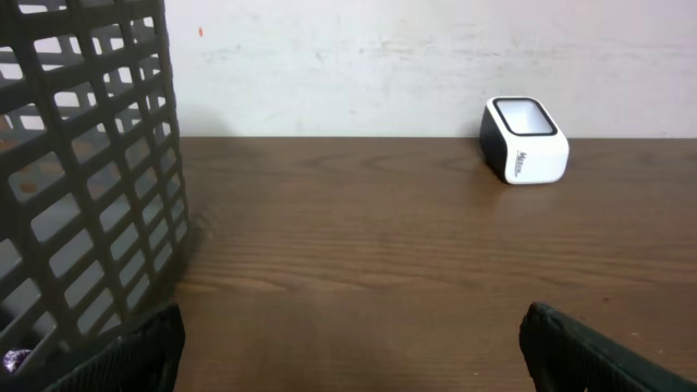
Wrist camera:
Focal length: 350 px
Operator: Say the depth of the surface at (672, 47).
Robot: approximately 54.9cm
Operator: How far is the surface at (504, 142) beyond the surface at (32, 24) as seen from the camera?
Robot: approximately 32.0cm
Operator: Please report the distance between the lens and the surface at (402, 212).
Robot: approximately 42.4cm
